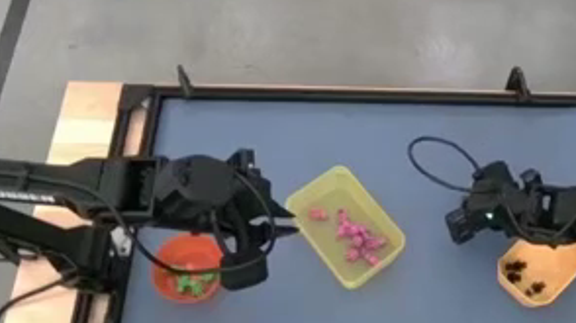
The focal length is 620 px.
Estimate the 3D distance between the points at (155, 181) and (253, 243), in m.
0.153
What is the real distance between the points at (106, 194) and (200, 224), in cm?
11.8
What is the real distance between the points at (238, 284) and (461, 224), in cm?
39.3
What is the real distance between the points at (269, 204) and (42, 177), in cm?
25.7
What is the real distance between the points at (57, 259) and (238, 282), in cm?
30.2
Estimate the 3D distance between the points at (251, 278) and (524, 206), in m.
0.402
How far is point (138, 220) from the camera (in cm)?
71.5
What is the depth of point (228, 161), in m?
0.856
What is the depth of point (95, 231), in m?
0.928
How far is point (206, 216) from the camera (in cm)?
77.2
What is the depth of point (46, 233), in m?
0.872
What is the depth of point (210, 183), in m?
0.700
